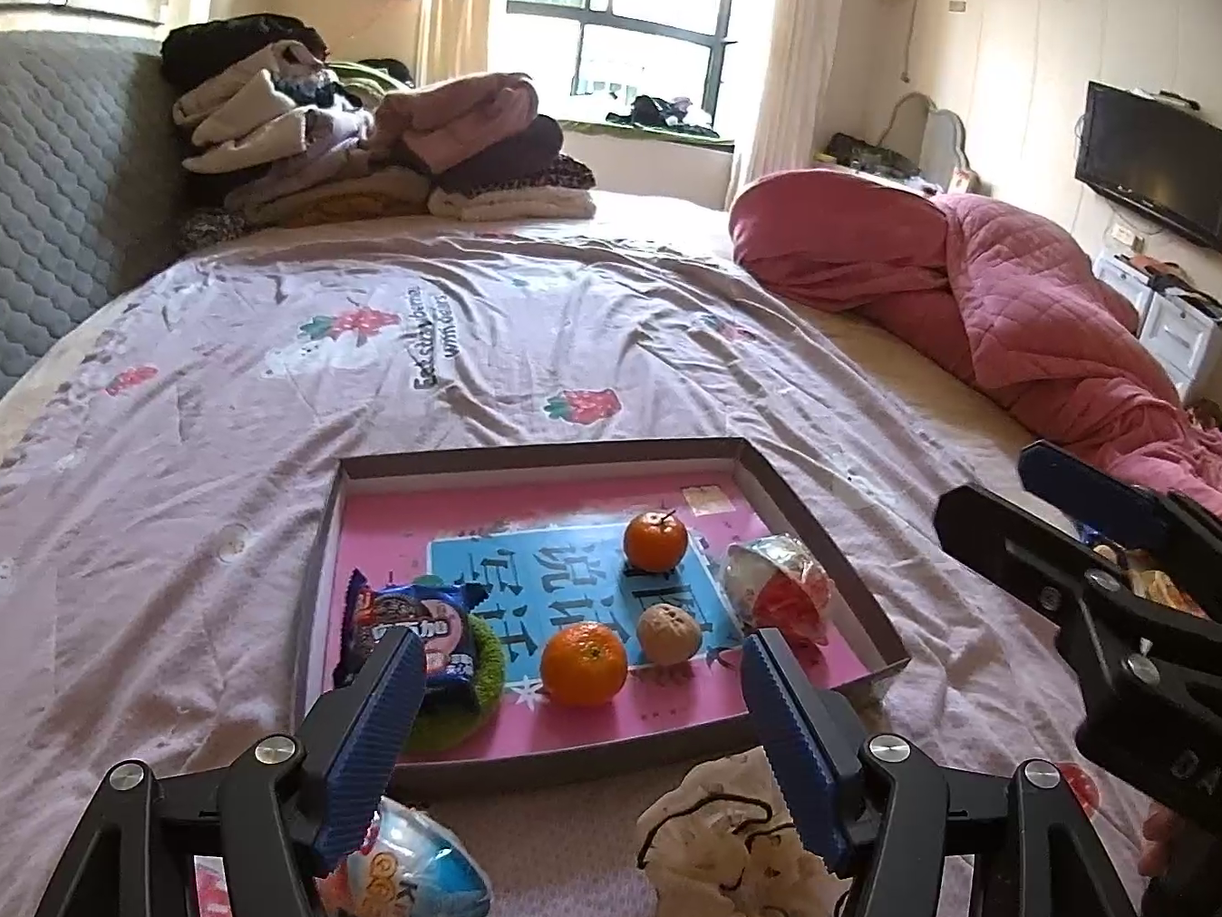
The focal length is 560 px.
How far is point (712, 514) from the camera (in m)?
0.388
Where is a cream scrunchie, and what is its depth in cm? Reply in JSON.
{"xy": [734, 875], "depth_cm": 16.6}
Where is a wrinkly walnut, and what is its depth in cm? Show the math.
Pixel: (668, 635)
Edges: (657, 604), (679, 663)
Span in pixels = √((679 − 657)² + (663 − 604)²) = 63 px
Actual span ≈ 3.2 cm
Distance from the camera = focal length × actual span / span in pixels = 560 × 3.2 / 63 = 28.4 cm
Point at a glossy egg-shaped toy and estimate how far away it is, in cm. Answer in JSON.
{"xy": [408, 871], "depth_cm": 14.5}
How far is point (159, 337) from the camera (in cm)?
51.7
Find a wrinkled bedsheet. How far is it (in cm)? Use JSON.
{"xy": [145, 503], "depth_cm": 32.0}
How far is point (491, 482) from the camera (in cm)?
39.0
